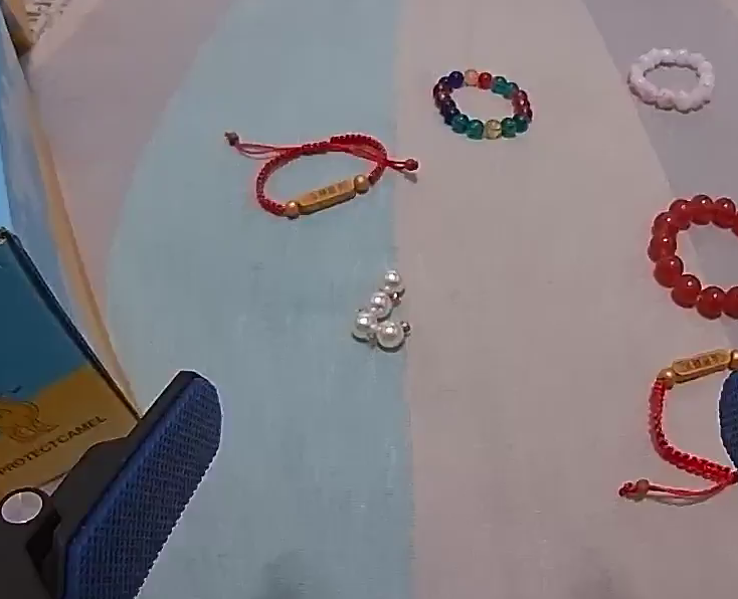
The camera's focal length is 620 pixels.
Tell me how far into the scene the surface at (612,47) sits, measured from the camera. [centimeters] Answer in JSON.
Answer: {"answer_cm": 39.4}
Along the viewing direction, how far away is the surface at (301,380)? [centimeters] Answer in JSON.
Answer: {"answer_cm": 25.8}
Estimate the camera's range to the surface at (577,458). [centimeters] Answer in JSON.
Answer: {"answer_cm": 22.7}
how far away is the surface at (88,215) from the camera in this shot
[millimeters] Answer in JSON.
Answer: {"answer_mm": 322}
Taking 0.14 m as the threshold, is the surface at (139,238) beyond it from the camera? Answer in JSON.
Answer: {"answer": true}
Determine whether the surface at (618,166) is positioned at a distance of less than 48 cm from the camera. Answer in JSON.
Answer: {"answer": true}
